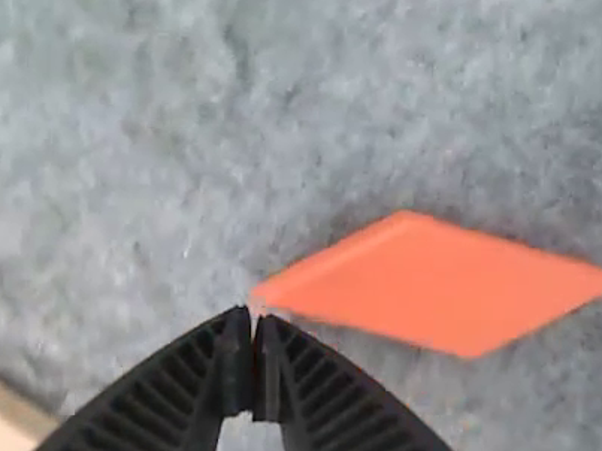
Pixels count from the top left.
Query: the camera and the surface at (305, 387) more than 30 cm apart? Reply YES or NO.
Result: NO.
